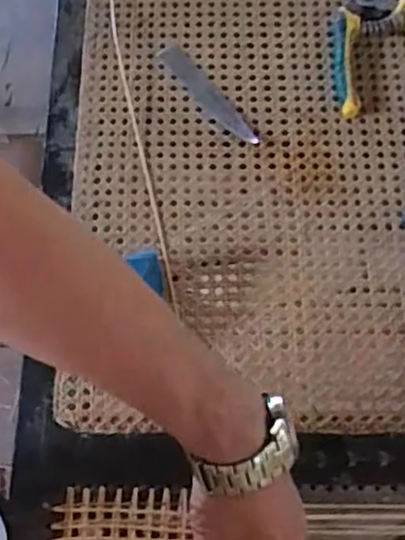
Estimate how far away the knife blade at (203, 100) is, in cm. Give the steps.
Opposite edges: (163, 48), (252, 145)
True span: about 12.8 cm
Span in the image = sqrt((252 - 163)^2 + (145 - 48)^2) = 132 px
Focal length: about 670 px
Depth = focal length * true span / span in the image = 670 * 12.8 / 132 = 65.0 cm
